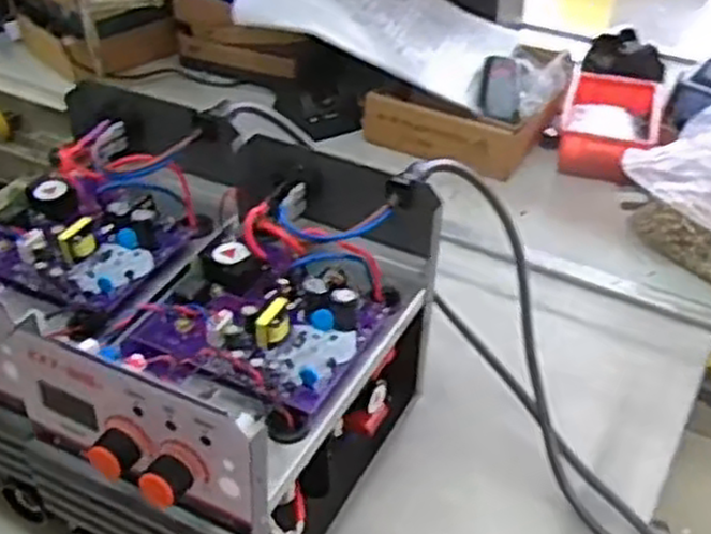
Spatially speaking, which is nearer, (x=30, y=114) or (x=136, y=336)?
(x=136, y=336)

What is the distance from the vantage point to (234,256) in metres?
0.528

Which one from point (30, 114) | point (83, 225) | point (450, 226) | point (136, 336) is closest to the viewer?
point (136, 336)

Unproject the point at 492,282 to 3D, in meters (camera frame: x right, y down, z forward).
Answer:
(0.124, 0.015, 0.749)

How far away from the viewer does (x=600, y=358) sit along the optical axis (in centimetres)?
67.9

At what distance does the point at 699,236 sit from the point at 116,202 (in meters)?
0.508

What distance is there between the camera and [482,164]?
0.880m

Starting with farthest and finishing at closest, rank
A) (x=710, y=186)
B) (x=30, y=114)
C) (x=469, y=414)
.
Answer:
(x=30, y=114), (x=710, y=186), (x=469, y=414)

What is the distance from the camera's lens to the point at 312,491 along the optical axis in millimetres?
548

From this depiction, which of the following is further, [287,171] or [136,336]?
[287,171]

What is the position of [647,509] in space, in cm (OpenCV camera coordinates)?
(20.9, 17.3, 57.5)

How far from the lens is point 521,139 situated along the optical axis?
91.3 centimetres

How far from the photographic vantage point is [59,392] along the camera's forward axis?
0.430 meters

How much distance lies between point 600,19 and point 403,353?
1010 millimetres

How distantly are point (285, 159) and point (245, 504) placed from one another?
0.830ft

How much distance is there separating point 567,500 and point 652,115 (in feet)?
1.623

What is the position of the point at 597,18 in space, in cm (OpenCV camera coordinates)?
(39.9, -40.4, 141.3)

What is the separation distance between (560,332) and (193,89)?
54.0 centimetres

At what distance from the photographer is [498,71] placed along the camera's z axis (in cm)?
97.0

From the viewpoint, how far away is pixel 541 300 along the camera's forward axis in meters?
0.727

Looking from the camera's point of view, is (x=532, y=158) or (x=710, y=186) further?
(x=532, y=158)

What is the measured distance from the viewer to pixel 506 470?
1.935 feet

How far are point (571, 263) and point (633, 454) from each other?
219 millimetres
